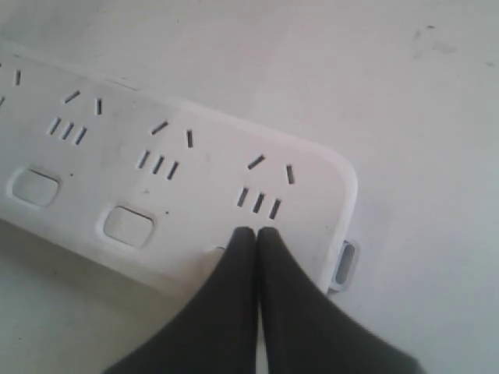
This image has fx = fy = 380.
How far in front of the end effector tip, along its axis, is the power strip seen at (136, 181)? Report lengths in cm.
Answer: Looks like 2.0 cm.
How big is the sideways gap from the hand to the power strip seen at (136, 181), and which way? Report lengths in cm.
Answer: 3.7 cm left.
